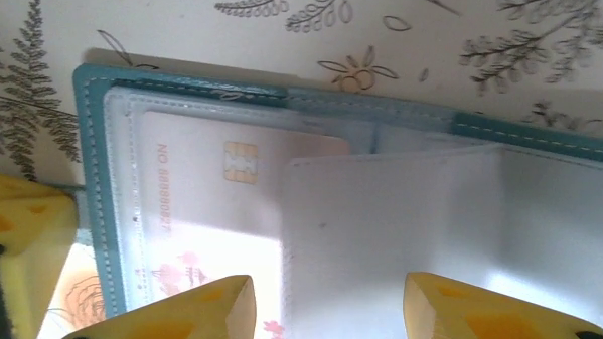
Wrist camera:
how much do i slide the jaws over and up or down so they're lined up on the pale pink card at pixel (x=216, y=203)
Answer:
32 mm left and 8 mm up
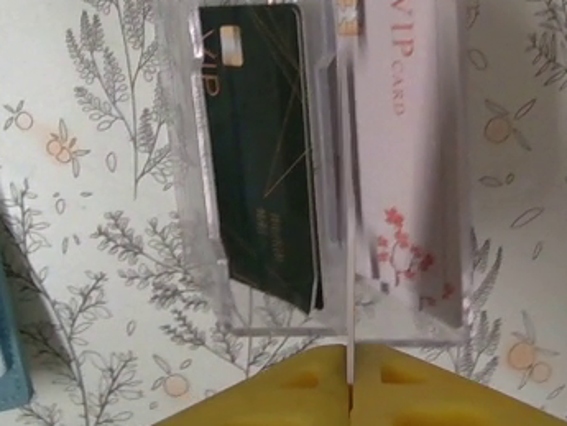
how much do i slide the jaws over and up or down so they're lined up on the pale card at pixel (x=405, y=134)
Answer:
16 mm right and 2 mm up
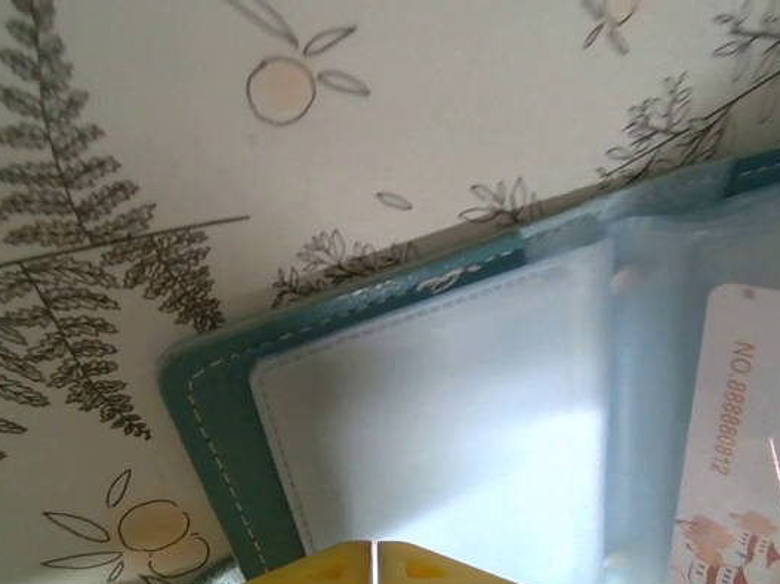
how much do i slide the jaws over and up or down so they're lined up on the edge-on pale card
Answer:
67 mm right and 13 mm up
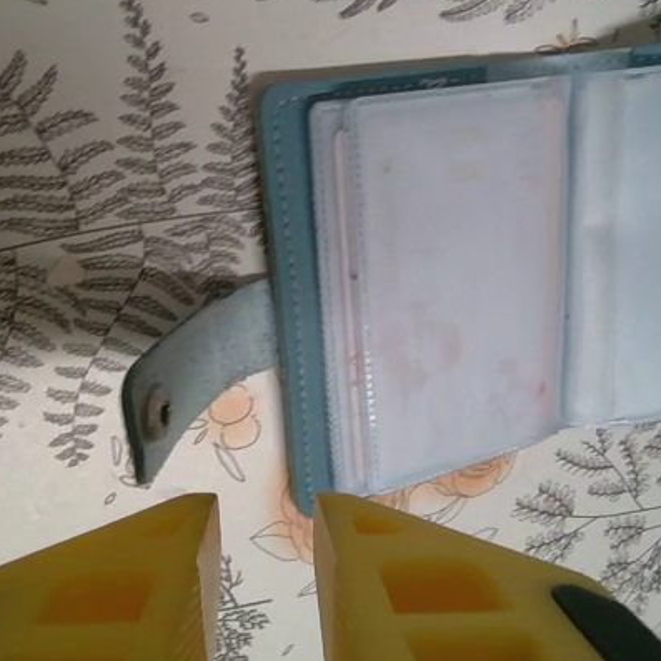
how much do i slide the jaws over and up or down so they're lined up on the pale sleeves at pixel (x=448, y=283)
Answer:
43 mm right and 5 mm up
